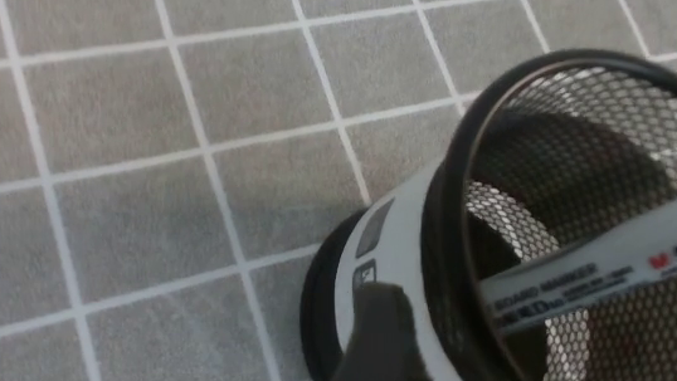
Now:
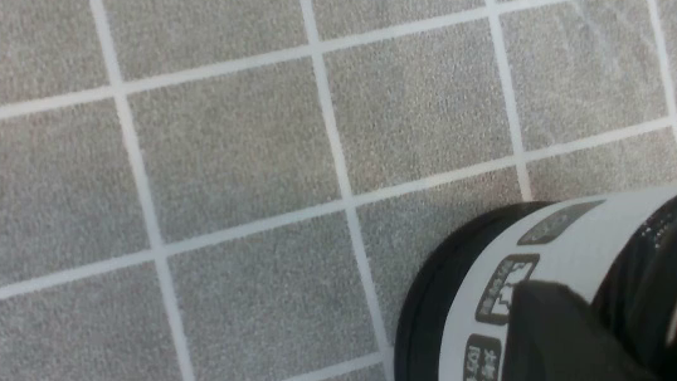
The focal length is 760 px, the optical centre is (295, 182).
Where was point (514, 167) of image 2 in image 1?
out of view
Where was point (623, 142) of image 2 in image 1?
out of view
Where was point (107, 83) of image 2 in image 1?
out of view
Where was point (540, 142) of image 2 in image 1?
out of view
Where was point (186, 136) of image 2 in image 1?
out of view
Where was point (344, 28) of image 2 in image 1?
out of view
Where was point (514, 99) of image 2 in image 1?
out of view
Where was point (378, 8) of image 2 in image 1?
out of view
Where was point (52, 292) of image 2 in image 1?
out of view
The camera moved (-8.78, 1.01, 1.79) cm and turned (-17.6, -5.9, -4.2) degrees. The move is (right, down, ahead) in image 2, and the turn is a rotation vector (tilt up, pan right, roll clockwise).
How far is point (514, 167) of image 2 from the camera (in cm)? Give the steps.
Same point in image 1: out of view, so can't triangulate
Depth ≈ 20.3 cm
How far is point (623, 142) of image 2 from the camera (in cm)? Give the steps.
Same point in image 1: out of view, so can't triangulate
Depth ≈ 20.9 cm
